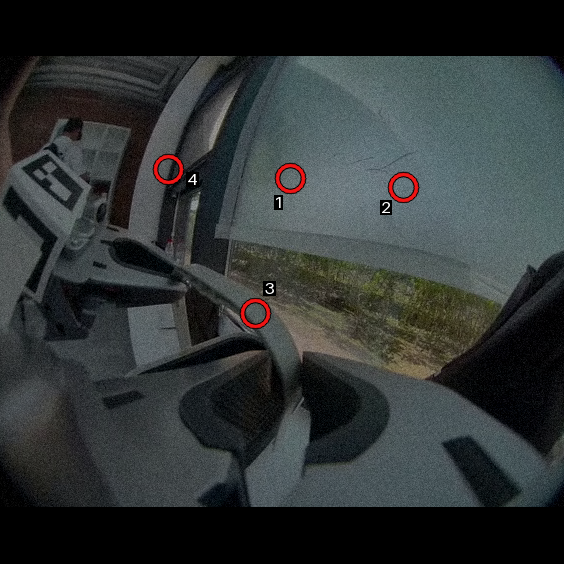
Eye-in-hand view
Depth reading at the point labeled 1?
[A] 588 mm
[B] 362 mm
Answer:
[B] 362 mm
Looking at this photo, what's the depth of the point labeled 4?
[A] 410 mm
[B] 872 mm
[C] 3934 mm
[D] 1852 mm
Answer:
[B] 872 mm
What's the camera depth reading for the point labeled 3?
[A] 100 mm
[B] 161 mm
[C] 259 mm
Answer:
[A] 100 mm
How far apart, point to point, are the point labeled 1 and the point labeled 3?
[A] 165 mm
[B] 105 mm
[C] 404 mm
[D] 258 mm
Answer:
[C] 404 mm
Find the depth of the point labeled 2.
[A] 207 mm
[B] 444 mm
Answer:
[A] 207 mm
